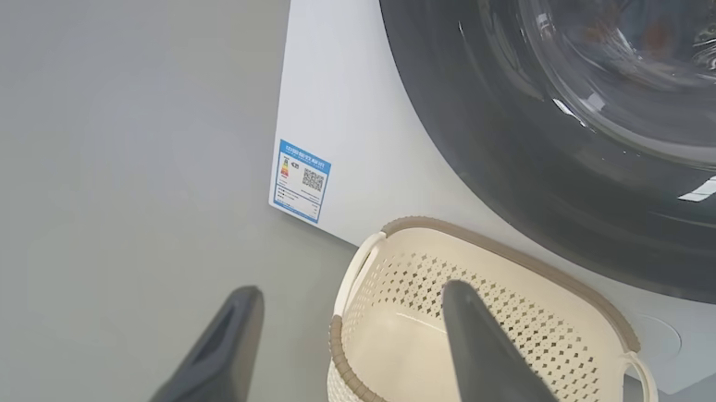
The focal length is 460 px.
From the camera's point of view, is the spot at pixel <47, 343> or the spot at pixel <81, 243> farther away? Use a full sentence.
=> Between the spot at pixel <47, 343> and the spot at pixel <81, 243>, the one that lies farther from the camera is the spot at pixel <81, 243>.
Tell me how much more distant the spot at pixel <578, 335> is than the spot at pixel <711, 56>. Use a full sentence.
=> The offset in depth of the spot at pixel <578, 335> relative to the spot at pixel <711, 56> is 12.6 cm.
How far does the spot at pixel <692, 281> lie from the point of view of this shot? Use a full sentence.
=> The distance between the camera and the spot at pixel <692, 281> comes out to 32.7 cm.
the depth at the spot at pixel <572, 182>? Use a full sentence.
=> Relative to the camera, the spot at pixel <572, 182> sits at a depth of 35.2 cm.
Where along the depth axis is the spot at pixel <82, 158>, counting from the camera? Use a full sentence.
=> In camera coordinates, the spot at pixel <82, 158> has a depth of 51.3 cm.
